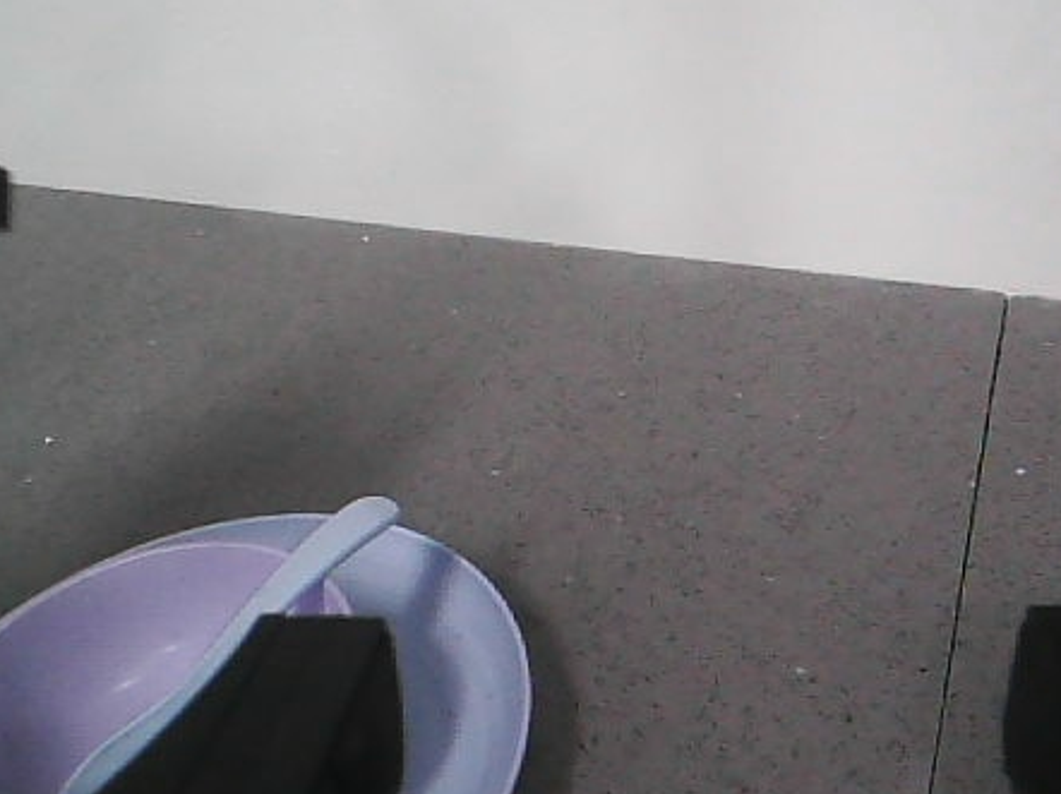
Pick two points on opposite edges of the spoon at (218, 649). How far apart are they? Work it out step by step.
Actual size ≈ 15.0 cm
Edges: (61, 791), (383, 500)
Size in the image = √((383 - 61)² + (791 - 500)²) = 434 px
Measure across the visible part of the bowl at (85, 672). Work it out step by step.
Actual size ≈ 6.3 cm
Edges: (17, 609), (133, 716)
Size in the image = √((133 - 17)² + (716 - 609)²) = 158 px
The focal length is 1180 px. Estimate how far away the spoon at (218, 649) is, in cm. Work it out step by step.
Depth = focal length × actual size / size in the image = 1180 × 15.0 / 434 = 40.8 cm
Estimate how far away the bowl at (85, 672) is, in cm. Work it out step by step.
Depth = focal length × actual size / size in the image = 1180 × 6.3 / 158 = 47.1 cm
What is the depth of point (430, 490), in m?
0.552
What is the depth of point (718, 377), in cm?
61.8
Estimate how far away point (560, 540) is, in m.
0.520
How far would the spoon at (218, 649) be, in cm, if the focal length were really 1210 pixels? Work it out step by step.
Depth = focal length × actual size / size in the image = 1210 × 15.0 / 434 = 41.8 cm
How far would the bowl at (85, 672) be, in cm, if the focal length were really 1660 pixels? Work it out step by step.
Depth = focal length × actual size / size in the image = 1660 × 6.3 / 158 = 66.2 cm
